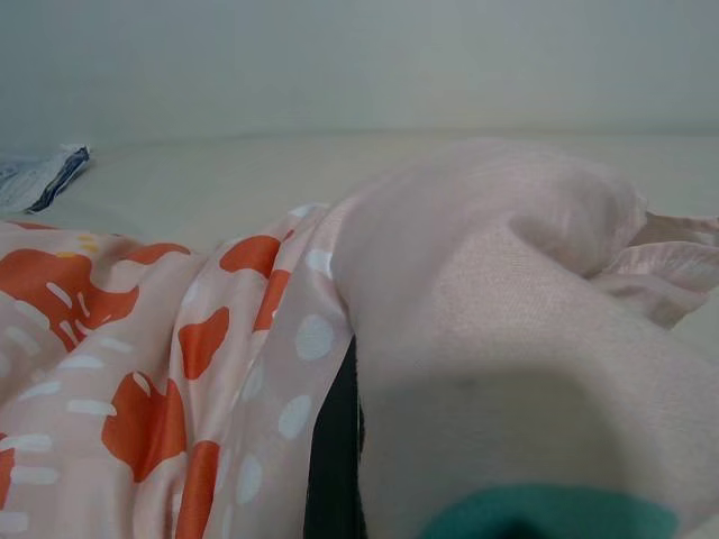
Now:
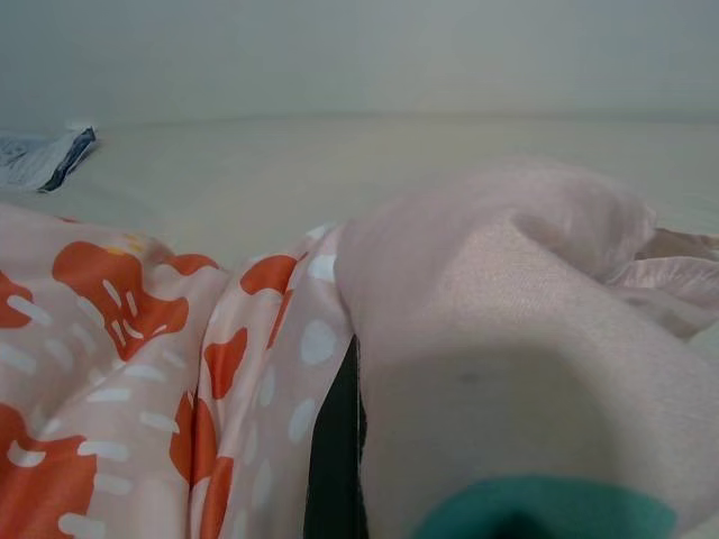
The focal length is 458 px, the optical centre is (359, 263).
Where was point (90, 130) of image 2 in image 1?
[84, 150]
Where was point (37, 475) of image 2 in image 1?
out of view
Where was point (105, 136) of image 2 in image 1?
[100, 156]
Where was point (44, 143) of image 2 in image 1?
[36, 163]
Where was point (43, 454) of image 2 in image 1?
out of view
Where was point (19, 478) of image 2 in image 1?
out of view
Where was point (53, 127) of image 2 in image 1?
[46, 148]
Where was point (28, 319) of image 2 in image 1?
out of view
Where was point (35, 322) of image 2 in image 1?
out of view
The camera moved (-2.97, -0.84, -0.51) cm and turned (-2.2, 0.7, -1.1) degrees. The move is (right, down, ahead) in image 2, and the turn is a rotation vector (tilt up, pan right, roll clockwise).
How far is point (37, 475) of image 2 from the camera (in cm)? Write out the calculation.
Match in image 1: out of view, so can't triangulate
Estimated depth ≈ 10.8 cm
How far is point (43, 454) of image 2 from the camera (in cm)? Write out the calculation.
Match in image 1: out of view, so can't triangulate
Estimated depth ≈ 11.3 cm
